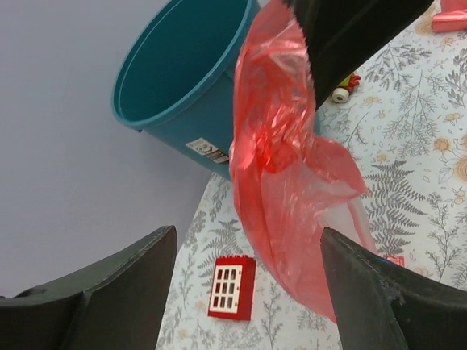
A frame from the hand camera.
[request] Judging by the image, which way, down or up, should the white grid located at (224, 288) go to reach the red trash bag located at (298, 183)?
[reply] Up
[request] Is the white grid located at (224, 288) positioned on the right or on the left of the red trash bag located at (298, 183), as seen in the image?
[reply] Left
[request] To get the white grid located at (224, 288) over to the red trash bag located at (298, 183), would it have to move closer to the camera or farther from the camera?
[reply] Closer
